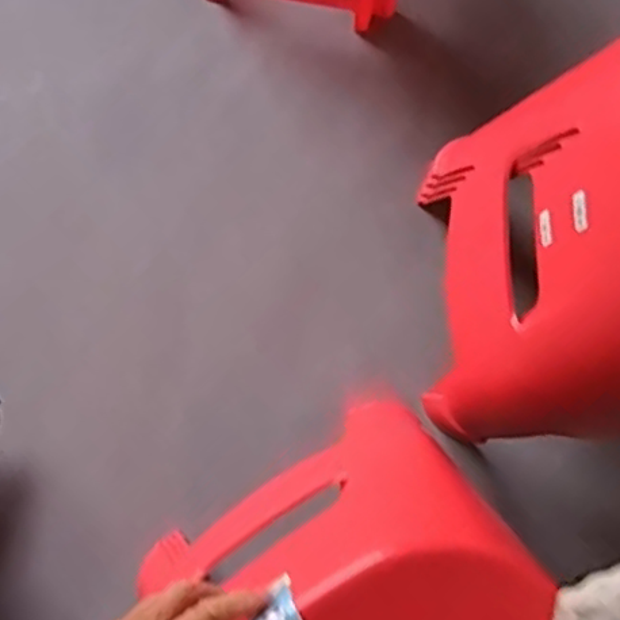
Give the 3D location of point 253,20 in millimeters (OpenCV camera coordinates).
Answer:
(-81, -416, 1101)

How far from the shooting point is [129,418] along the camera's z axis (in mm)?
1068

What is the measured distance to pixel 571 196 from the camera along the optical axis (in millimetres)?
603

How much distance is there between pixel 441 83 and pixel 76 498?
74.5 cm

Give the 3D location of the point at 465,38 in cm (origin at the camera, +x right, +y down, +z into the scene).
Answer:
(21.9, -38.5, 109.1)

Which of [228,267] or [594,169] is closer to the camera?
[594,169]

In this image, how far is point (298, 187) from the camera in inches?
43.73

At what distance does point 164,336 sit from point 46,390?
0.169 metres

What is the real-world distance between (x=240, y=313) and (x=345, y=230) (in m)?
0.187

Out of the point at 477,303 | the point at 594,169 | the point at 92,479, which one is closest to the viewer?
the point at 594,169

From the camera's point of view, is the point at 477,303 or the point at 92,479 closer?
the point at 477,303

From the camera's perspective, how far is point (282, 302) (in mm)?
1101

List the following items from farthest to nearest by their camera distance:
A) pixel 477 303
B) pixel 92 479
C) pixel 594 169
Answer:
pixel 92 479, pixel 477 303, pixel 594 169

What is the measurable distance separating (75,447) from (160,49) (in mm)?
562

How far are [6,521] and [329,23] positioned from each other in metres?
0.792

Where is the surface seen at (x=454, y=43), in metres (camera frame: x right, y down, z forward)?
(0.204, -0.378, 1.093)

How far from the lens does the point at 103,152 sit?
110.1 centimetres

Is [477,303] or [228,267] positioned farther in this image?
[228,267]

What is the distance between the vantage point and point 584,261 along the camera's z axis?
57.8 centimetres

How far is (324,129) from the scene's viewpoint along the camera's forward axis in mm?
1106

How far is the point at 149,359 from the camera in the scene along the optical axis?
108.9 cm

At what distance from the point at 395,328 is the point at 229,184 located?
0.310m

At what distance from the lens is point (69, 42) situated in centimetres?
110.5
